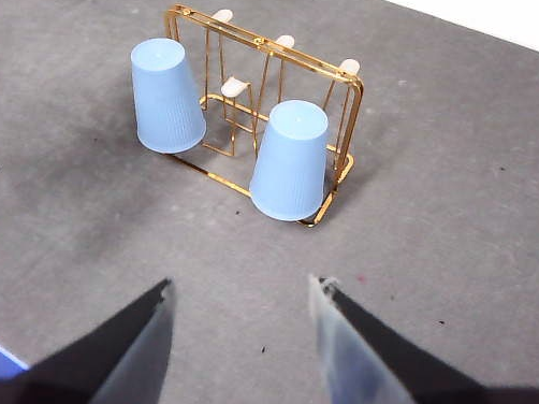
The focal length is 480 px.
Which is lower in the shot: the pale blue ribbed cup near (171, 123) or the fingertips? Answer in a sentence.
The fingertips are lower in the shot.
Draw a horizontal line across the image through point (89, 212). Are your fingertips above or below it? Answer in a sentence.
The fingertips appear below point (89, 212) in the image.
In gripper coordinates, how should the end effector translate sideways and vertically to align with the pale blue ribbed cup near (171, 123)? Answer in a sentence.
The in-plane displacement from the gripper axis to the pale blue ribbed cup near (171, 123) amounts to 8.7 cm left and 4.3 cm down.
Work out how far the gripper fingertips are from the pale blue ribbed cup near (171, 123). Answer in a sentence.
Measured at the fingertips, my distance to the pale blue ribbed cup near (171, 123) is 41.6 cm.
